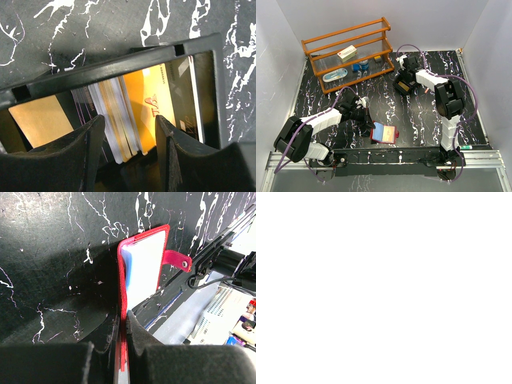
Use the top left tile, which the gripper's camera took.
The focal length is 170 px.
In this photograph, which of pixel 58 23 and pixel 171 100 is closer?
pixel 58 23

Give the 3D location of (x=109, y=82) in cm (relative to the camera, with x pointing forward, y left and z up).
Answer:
(14.8, 1.5, 1.2)

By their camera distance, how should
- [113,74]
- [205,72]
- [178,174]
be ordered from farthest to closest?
[205,72] → [113,74] → [178,174]

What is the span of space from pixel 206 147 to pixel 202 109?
2.88 inches

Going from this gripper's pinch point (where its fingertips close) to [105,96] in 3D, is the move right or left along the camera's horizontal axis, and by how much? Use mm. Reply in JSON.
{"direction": "left", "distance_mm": 20}

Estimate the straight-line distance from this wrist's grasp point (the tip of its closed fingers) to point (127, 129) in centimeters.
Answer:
2.1

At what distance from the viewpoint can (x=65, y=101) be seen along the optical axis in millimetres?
153

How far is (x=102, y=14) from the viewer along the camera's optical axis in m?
0.161

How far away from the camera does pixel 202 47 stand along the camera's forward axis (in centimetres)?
10.8

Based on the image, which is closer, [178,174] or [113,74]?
[178,174]

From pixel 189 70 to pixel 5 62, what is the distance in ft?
0.498

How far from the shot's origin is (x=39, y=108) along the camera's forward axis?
5.74 inches

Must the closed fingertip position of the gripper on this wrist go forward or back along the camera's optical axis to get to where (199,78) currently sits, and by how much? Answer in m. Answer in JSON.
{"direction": "back", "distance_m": 0.019}

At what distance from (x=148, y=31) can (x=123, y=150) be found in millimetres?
122

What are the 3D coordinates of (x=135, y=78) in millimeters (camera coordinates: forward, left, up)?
(155, -7, 16)

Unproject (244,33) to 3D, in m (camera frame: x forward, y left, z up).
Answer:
(0.212, -0.149, 0.080)

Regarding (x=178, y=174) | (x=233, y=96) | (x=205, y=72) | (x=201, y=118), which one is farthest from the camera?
(x=233, y=96)

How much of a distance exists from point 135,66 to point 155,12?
0.338ft

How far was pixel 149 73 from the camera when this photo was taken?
6.25 inches

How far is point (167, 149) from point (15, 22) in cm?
15.2

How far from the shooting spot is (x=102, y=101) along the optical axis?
0.153 meters

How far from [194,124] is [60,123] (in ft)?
0.389

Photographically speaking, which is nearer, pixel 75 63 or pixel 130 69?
pixel 130 69

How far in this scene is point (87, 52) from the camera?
165mm

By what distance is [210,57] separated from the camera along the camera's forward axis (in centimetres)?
11.5

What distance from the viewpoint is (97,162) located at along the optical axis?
120 millimetres

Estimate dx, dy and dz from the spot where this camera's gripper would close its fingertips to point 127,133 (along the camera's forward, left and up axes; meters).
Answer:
(0.017, 0.001, -0.017)
